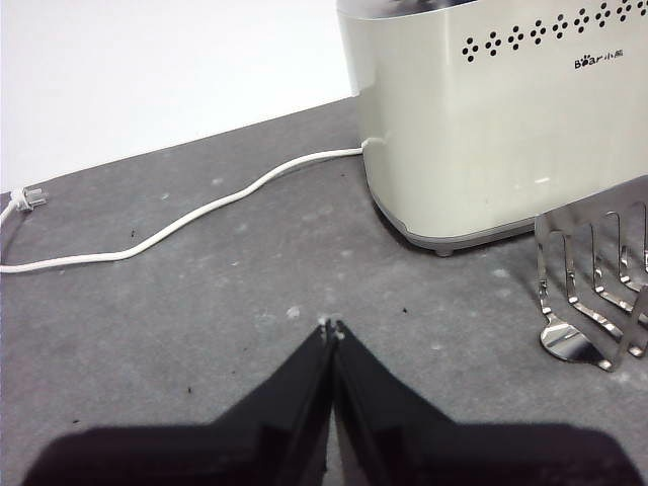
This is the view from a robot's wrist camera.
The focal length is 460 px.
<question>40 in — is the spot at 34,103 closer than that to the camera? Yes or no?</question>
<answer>Yes.</answer>
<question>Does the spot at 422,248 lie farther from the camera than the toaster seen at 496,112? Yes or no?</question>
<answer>Yes.</answer>
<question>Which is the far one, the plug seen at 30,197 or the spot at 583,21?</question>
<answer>That would be the plug seen at 30,197.</answer>
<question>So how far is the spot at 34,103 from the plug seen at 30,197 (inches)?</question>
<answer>5 in</answer>
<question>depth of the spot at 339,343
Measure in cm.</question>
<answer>Maybe 11 cm.</answer>
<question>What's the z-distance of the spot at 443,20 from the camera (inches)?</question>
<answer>Approximately 10 in.</answer>
